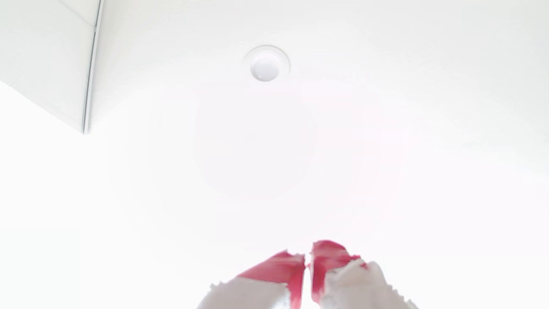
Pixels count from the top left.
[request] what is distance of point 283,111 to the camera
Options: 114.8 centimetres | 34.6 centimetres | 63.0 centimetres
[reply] 63.0 centimetres
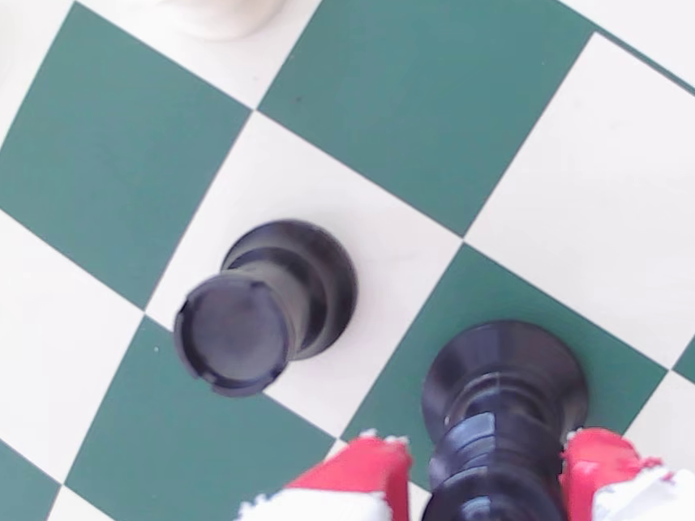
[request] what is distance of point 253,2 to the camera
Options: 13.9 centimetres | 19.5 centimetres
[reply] 13.9 centimetres
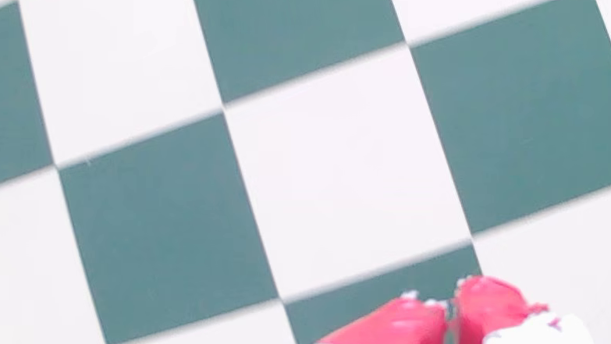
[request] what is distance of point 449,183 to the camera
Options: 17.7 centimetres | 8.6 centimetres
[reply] 17.7 centimetres
